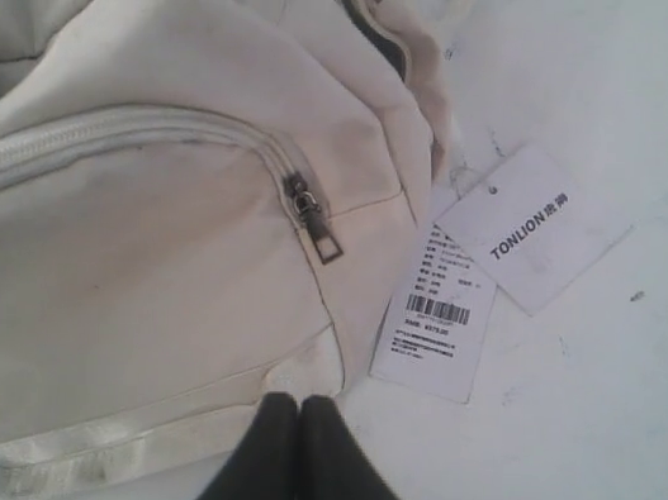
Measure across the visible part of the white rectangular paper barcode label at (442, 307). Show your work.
Actual size ≈ 7.5 cm
Opposite edges: (417, 388), (461, 249)
Size in the image = √((461 - 417)² + (388 - 249)²) = 146 px
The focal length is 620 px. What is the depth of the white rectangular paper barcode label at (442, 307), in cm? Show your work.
Distance from the camera = focal length × actual size / size in the image = 620 × 7.5 / 146 = 31.8 cm
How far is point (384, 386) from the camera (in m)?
0.306
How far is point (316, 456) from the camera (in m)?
0.092
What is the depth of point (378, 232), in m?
0.261
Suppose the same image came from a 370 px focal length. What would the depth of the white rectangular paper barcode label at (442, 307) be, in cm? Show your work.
Distance from the camera = focal length × actual size / size in the image = 370 × 7.5 / 146 = 19.0 cm
